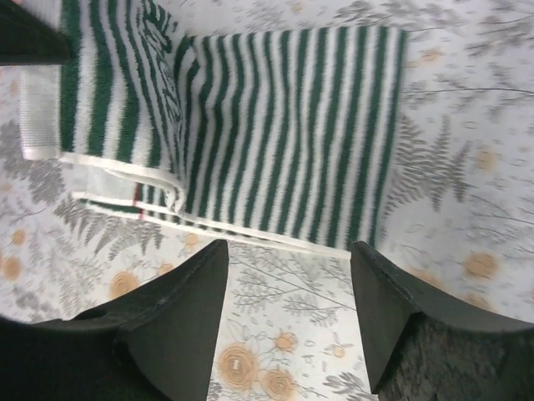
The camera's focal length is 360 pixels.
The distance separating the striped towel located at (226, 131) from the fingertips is 23 cm.
